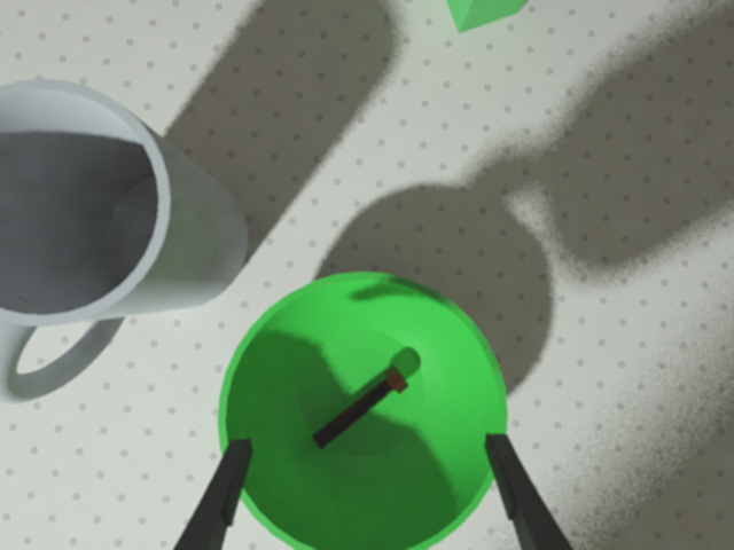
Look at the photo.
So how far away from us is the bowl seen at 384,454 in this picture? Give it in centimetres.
19.8 centimetres
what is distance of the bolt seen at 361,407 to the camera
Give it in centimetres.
19.0 centimetres
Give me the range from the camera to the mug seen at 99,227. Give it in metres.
0.191 metres
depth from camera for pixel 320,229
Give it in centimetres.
20.5 centimetres
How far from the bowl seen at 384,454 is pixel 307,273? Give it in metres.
0.091 metres
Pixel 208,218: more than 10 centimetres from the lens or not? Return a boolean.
true
